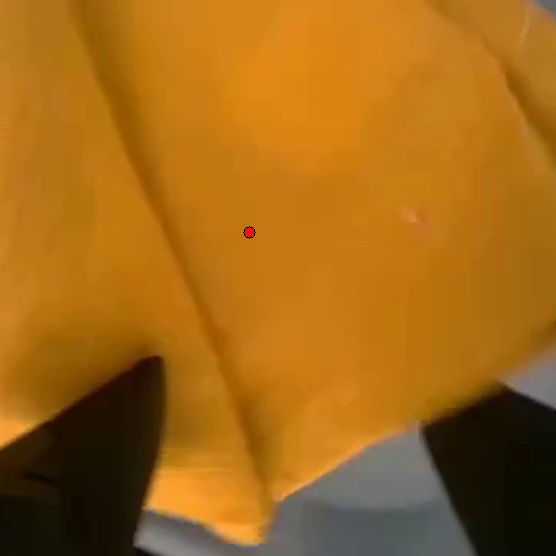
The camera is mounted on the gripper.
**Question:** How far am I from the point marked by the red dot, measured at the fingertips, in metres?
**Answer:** 0.031 m

